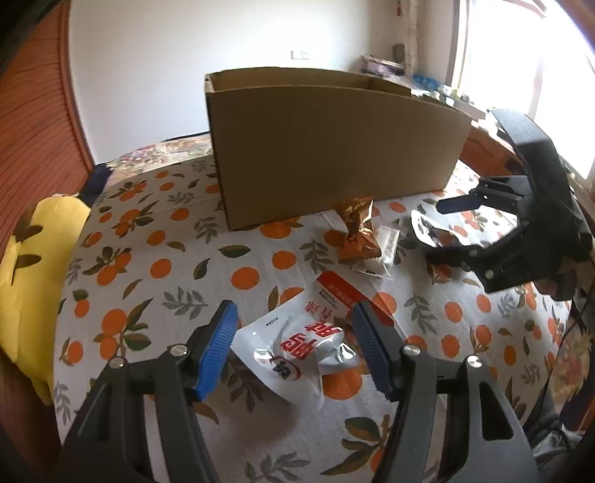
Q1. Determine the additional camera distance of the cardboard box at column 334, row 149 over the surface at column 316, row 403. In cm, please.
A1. Seen from the camera, the cardboard box at column 334, row 149 lies further off than the surface at column 316, row 403 by about 6.7cm.

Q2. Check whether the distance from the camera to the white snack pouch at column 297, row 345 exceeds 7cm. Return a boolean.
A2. true

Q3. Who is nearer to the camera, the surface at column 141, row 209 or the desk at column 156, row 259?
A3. Of the two, the surface at column 141, row 209 and the desk at column 156, row 259, the one nearest the camera is the desk at column 156, row 259.

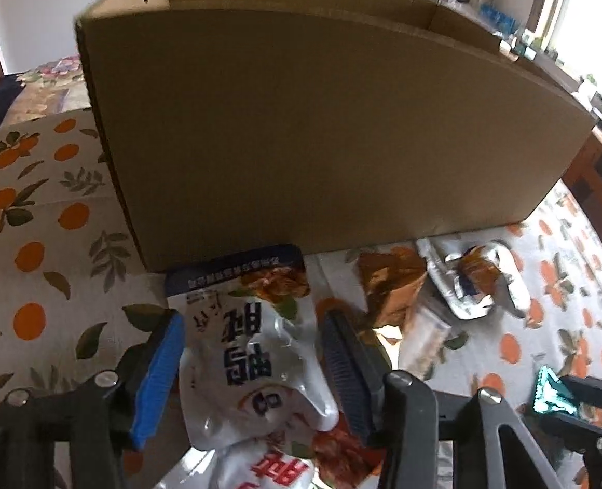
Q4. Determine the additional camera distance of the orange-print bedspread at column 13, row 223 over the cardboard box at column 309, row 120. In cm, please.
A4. Seen from the camera, the orange-print bedspread at column 13, row 223 lies further off than the cardboard box at column 309, row 120 by about 4.5cm.

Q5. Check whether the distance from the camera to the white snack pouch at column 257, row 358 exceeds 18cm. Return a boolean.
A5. false

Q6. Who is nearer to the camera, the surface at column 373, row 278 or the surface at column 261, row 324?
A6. Of the two, the surface at column 373, row 278 and the surface at column 261, row 324, the one nearest the camera is the surface at column 261, row 324.

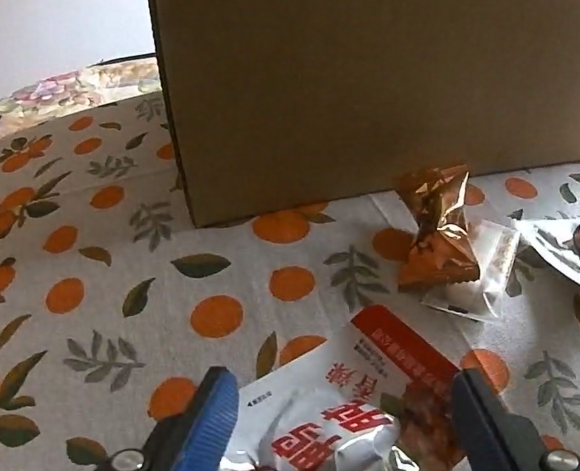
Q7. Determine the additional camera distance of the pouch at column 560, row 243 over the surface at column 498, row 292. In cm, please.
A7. Seen from the camera, the pouch at column 560, row 243 lies further off than the surface at column 498, row 292 by about 3.0cm.

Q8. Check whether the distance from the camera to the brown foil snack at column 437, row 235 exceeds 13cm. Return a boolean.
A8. true

